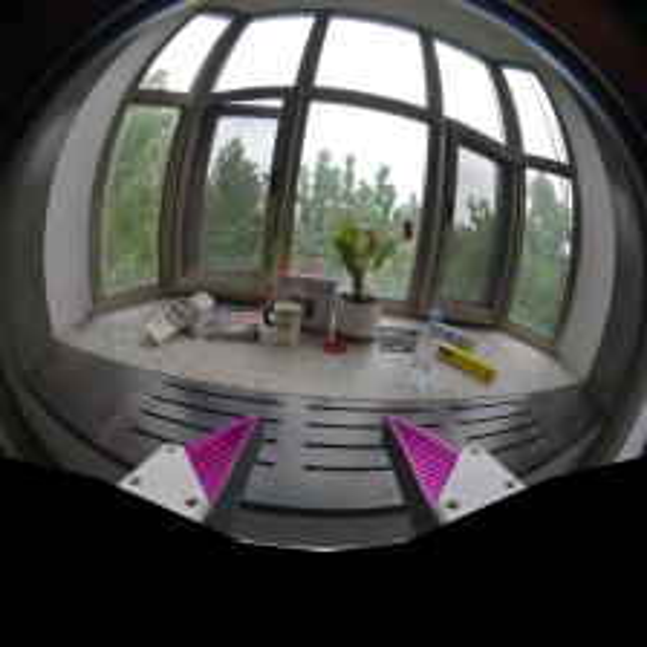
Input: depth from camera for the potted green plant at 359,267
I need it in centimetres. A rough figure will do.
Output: Roughly 88 cm
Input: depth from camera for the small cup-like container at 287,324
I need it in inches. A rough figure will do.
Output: Roughly 31 in
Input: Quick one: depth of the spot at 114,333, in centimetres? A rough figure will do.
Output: Roughly 71 cm
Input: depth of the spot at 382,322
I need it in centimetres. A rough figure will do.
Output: Roughly 118 cm
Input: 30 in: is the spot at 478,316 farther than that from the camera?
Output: Yes
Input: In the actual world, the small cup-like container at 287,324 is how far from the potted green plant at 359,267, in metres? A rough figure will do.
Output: Roughly 0.33 m
